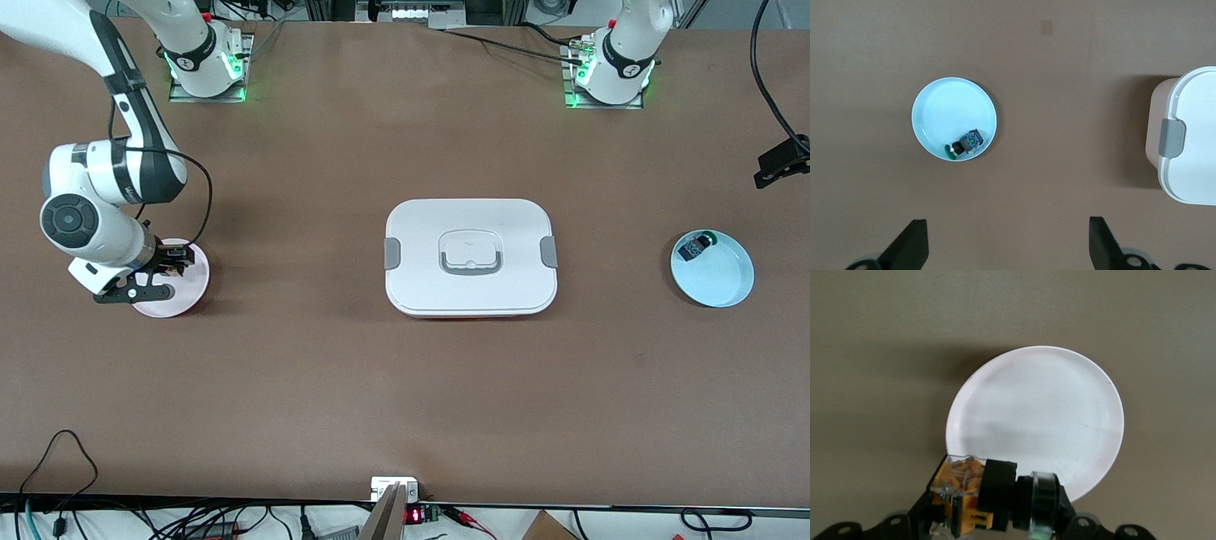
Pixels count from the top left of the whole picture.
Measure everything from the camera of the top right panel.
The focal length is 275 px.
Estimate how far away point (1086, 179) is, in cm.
62.6
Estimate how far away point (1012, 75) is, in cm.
58.9
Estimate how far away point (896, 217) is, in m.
0.66
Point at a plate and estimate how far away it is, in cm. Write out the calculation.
Position in the image: (950, 114)
Endpoints: (912, 118), (997, 118)
Size in the image = 997 - 912 = 85 px
True size ≈ 18.7 cm
Distance = focal length · true size / size in the image = 275 · 18.7 / 85 = 60.5 cm
